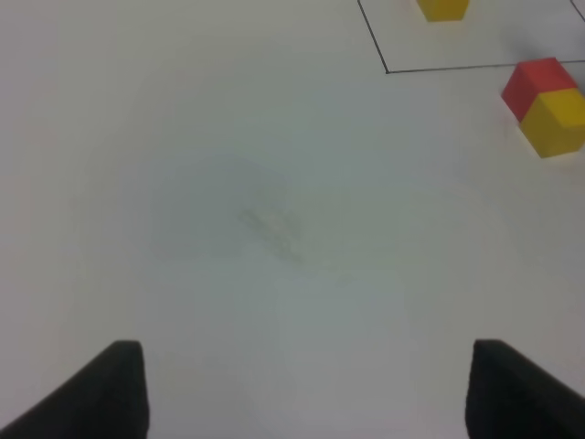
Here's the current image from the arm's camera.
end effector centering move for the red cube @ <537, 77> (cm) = right 19, then up 1
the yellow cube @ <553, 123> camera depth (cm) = 42
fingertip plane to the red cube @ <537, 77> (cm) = 34
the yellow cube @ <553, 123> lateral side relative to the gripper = right
